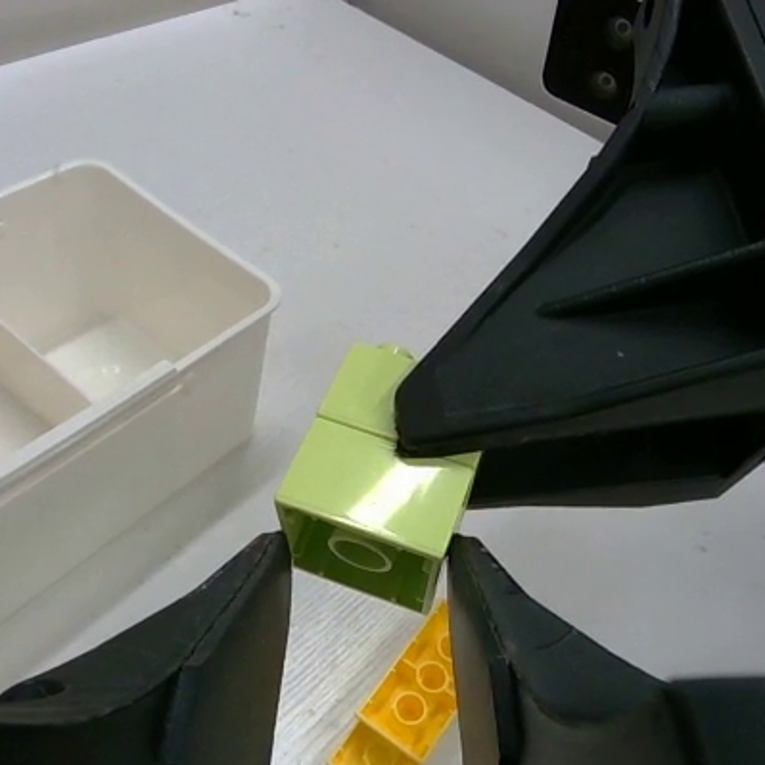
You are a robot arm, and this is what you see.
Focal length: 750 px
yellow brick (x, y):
405,725
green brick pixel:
374,509
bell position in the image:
Not in this picture
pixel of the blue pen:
Can't see any blue pen
